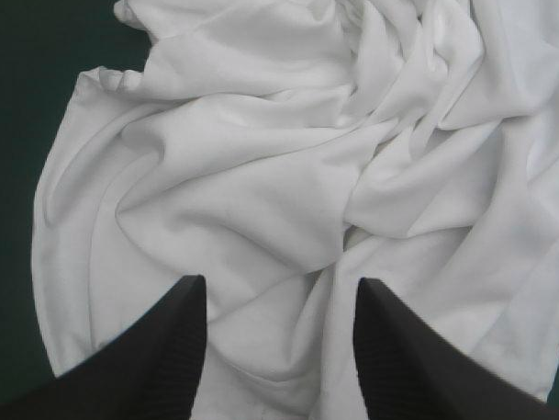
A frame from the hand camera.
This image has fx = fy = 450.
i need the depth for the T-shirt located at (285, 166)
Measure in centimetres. 23.0
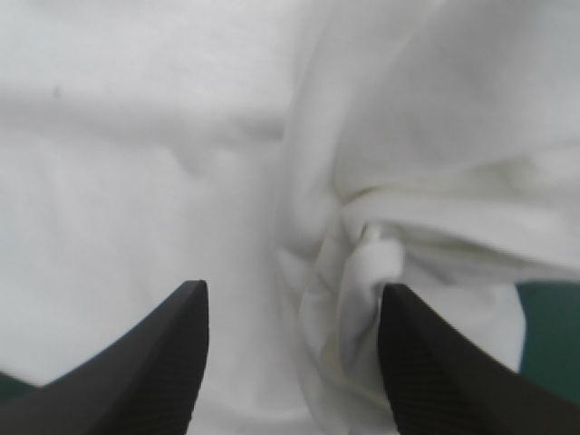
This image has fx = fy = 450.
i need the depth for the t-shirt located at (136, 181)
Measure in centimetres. 17.9
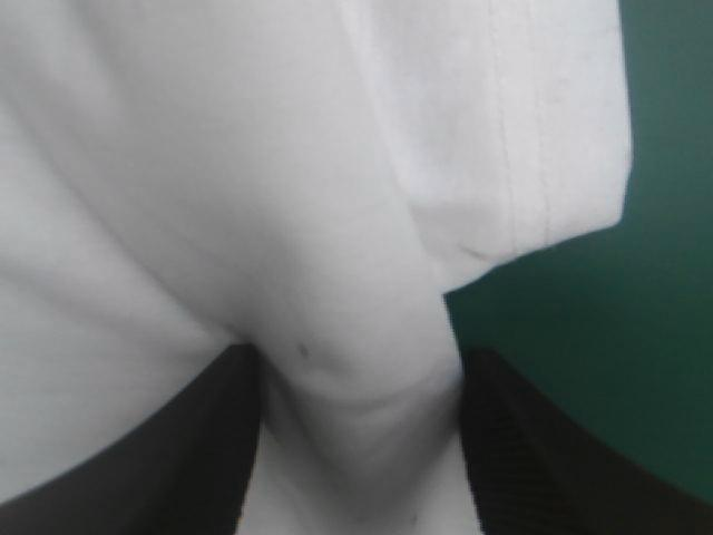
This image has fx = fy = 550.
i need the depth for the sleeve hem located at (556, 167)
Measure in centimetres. 10.3
